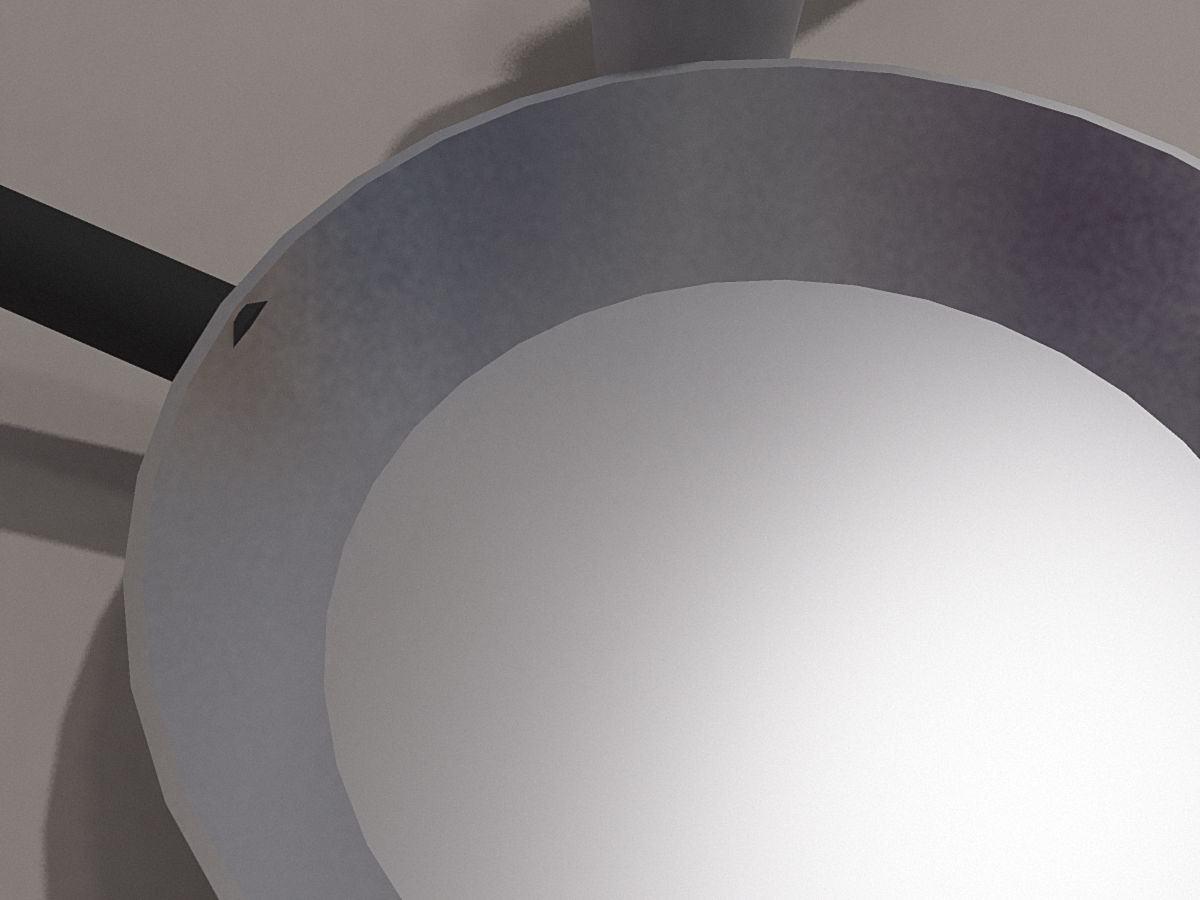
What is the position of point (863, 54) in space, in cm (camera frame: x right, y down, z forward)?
(7.1, -10.6, 41.2)

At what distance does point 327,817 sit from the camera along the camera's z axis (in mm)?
254

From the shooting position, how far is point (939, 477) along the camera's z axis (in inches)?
12.36

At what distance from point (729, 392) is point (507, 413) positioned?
0.156ft

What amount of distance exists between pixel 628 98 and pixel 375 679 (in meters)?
0.14

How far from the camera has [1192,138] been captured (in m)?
0.39

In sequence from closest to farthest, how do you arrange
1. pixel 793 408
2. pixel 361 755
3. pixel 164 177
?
pixel 361 755
pixel 793 408
pixel 164 177

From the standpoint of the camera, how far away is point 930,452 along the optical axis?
0.32 metres

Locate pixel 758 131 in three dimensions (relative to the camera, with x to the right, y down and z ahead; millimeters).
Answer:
(35, -70, 338)

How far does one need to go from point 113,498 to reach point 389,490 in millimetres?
56

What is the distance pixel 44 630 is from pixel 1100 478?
0.21 metres

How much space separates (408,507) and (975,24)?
22.3cm

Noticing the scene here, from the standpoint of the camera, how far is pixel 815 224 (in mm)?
346

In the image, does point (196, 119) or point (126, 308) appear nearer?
point (126, 308)

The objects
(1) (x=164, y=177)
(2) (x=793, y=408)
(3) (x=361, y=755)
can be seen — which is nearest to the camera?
(3) (x=361, y=755)

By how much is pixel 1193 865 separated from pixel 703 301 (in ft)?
0.51

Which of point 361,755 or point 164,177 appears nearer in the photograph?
point 361,755

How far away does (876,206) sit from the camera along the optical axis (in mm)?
343

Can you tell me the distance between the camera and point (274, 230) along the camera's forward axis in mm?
364

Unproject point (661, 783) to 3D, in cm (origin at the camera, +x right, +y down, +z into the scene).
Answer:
(1.1, 5.8, 26.9)

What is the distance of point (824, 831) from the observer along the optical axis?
26.4cm

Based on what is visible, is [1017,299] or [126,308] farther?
[1017,299]

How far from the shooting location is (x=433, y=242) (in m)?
0.32
